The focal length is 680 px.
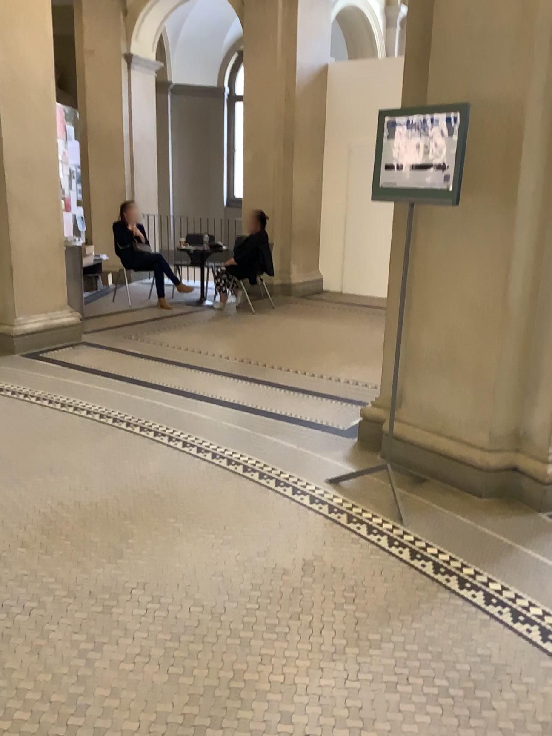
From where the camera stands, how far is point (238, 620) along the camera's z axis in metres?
2.38

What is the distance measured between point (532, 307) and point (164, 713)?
2408 mm

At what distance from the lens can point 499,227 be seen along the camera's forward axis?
10.5ft

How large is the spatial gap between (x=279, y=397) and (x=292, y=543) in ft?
6.62

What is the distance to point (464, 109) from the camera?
3053 millimetres

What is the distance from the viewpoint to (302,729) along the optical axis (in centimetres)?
191

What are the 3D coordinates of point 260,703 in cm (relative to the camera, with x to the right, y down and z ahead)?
(-4, 98, 200)

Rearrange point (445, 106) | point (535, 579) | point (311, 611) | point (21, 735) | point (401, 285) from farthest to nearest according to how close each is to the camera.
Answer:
1. point (401, 285)
2. point (445, 106)
3. point (535, 579)
4. point (311, 611)
5. point (21, 735)

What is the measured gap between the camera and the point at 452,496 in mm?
3376

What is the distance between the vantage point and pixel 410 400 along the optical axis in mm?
3758

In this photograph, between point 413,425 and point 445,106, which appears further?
point 413,425

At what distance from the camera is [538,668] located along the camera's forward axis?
217 centimetres

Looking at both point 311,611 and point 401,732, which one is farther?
point 311,611

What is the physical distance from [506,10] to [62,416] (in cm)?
333

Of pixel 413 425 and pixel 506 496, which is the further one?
pixel 413 425

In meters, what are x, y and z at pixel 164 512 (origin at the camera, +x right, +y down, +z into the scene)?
(-0.51, 0.67, 3.15)

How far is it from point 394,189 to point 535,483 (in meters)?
1.56

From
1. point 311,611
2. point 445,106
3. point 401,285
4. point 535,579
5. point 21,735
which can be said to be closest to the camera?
point 21,735

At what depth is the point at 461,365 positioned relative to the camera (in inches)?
137

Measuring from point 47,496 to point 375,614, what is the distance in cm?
169

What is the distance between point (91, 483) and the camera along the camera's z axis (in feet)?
11.2

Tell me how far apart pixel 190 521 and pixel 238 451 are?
862mm

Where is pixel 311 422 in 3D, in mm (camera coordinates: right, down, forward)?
(229, 351, 4364)
